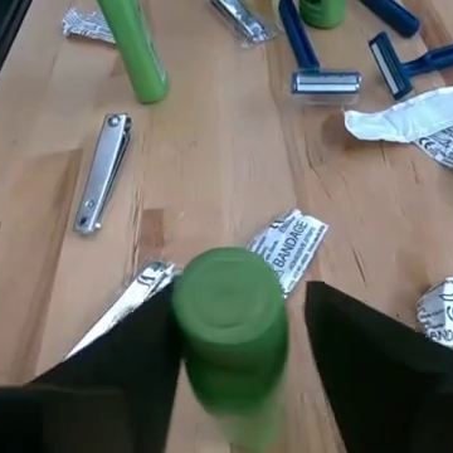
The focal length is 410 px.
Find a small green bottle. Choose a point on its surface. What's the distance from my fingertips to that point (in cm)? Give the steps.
Where the fingertips would meet: pixel (251, 295), depth ≈ 10.9 cm
Small green bottle: pixel (227, 290), depth ≈ 7.7 cm
Forward = object depth - fingertip depth = 7.7 - 10.9 = -3.2 cm
Right of the fingertips ≈ -0.8 cm
Down from the fingertips ≈ -0.6 cm
Straight-line distance = √(forward² + right² + down²) = √((-3.2)² + (-0.8)² + (-0.6)²) = 3.4 cm
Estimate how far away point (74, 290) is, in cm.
20.3
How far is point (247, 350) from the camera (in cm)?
7.4
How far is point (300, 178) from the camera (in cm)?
21.5
